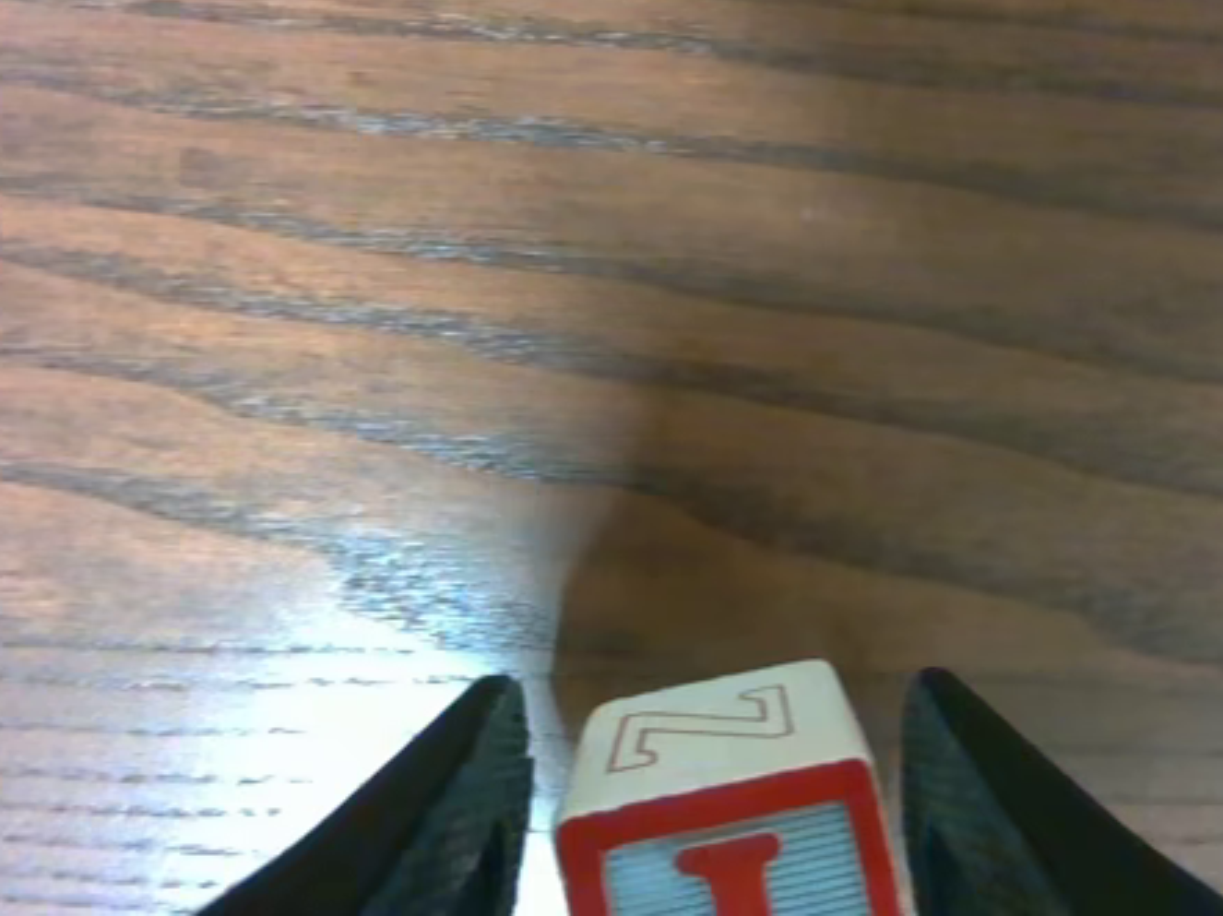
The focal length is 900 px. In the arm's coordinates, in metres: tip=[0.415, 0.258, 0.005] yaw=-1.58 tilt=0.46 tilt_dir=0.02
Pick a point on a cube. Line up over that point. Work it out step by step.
Cube: at (720, 823)
Going straight down, the gripper lands at: (701, 743)
Gap right in the picture ≈ 0.002 m
Gap up in the picture ≈ 0.000 m
Picture right, in the arm's axes = (cos(yaw), sin(yaw)) = (cos(-1.58), sin(-1.58)) = (-0.009, -1.000)
Picture up, in the arm's axes = (-sin(yaw), cos(yaw)) = (1.000, -0.009)
Move = gap right × picture right + gap up × picture up = 0.002 × (-0.009, -1.000) + 0.000 × (1.000, -0.009) = (0.000, -0.002) m
New position = tip + move = (0.415, 0.258) + (0.000, -0.002) = (0.415, 0.256) m
Distance to move = √(0.000² + (-0.002)²) = 0.002 m
Lined up to begin with (within 0.02 m)? 0.002 < 0.02, so yes
